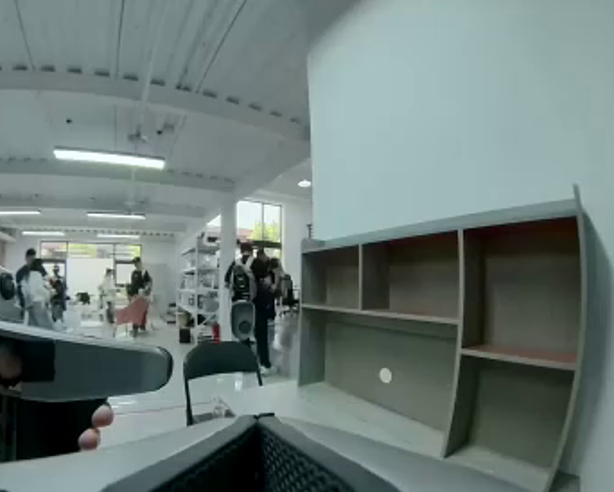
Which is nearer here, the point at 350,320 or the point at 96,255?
the point at 350,320

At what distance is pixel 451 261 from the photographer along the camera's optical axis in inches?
29.64

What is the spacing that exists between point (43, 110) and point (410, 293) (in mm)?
3425

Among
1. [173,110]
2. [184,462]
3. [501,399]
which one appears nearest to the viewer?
[184,462]

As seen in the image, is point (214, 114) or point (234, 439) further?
point (214, 114)

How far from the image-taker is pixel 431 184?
2.719ft

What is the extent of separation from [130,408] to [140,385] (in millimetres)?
2694

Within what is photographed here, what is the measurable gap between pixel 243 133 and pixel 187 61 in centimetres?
119.0

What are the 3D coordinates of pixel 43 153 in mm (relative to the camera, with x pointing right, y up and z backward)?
(-3305, 1336, -2466)

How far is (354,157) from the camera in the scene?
1099mm

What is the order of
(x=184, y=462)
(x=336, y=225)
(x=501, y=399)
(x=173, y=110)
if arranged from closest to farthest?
1. (x=184, y=462)
2. (x=501, y=399)
3. (x=336, y=225)
4. (x=173, y=110)

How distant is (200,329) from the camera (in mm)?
3891

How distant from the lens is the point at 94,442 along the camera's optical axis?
10.8cm

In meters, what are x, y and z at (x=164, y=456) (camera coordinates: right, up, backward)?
(-0.041, -0.062, -0.058)

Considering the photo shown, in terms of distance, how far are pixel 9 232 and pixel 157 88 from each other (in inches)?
154.77

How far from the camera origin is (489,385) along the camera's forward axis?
60.3cm

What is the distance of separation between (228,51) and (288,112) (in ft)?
3.47

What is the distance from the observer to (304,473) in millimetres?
67

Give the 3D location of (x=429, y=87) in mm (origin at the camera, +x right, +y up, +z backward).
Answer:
(422, 534, -843)

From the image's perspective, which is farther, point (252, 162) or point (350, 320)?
point (252, 162)

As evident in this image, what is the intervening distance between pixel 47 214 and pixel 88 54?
10.819 feet

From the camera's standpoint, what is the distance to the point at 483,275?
0.67 meters

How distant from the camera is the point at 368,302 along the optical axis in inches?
33.10
